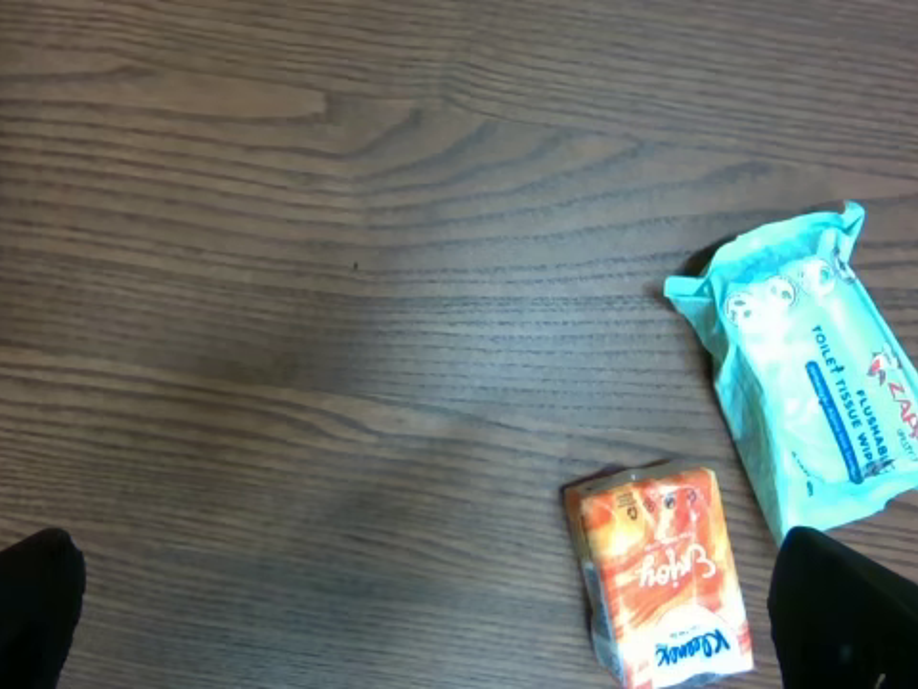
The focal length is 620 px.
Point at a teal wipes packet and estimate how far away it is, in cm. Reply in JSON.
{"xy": [836, 422], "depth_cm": 22.7}
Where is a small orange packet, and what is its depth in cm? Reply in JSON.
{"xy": [645, 513], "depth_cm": 22.8}
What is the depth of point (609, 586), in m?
0.226
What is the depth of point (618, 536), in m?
0.227
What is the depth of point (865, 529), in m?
0.254
